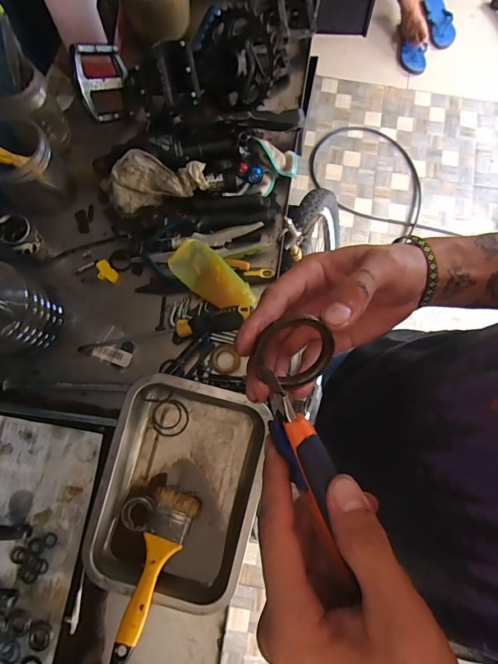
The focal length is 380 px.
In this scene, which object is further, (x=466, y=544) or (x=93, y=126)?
(x=93, y=126)

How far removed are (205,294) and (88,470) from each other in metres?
0.281

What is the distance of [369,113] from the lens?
5.276 ft

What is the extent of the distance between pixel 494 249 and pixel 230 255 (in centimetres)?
32.5

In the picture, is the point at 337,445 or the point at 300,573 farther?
the point at 337,445

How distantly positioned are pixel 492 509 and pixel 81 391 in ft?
1.566

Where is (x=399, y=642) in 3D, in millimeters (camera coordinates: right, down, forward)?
(63, 131, 158)

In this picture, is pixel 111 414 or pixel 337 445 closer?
pixel 337 445

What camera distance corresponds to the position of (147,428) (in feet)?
1.634

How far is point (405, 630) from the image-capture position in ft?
0.522

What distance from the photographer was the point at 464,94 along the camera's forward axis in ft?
5.444

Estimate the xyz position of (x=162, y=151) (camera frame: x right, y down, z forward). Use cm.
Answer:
(-11.9, -24.8, 51.7)

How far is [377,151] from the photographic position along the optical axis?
157.6 cm

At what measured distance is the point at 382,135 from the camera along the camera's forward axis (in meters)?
1.590

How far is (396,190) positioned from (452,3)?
3.129 feet

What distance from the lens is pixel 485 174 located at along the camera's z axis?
5.274 feet

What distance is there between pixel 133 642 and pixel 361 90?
1.922m

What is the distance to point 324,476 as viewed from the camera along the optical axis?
203mm

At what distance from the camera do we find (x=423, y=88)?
1653mm

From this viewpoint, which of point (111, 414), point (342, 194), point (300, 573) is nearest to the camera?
point (300, 573)

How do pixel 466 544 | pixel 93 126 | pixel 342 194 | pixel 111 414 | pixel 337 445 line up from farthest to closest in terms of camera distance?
1. pixel 342 194
2. pixel 93 126
3. pixel 111 414
4. pixel 337 445
5. pixel 466 544

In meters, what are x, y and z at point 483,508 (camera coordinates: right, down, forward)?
(0.151, 0.114, 0.243)

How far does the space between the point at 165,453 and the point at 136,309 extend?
0.668 feet
